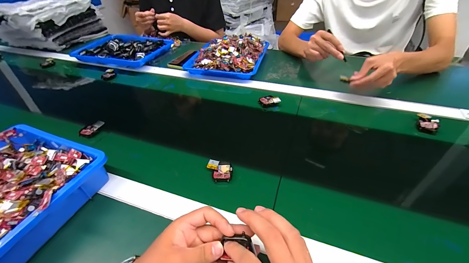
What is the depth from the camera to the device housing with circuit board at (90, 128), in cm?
52.3
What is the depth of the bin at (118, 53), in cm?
86.2
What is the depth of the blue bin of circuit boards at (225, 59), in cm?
78.9
